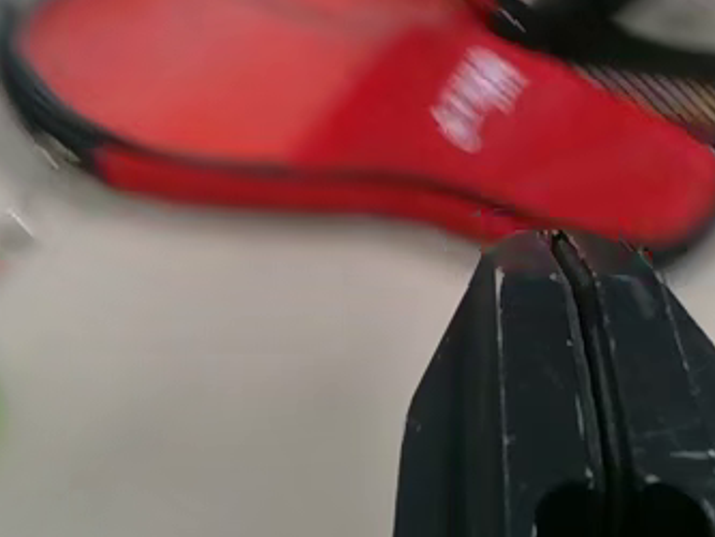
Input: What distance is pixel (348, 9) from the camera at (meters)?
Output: Around 0.301 m
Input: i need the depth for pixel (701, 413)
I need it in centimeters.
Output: Around 6.4 cm
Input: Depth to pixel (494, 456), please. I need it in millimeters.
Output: Around 62 mm
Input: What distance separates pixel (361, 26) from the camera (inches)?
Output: Around 11.6 in
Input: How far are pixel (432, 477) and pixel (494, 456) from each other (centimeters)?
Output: Around 0.7 cm
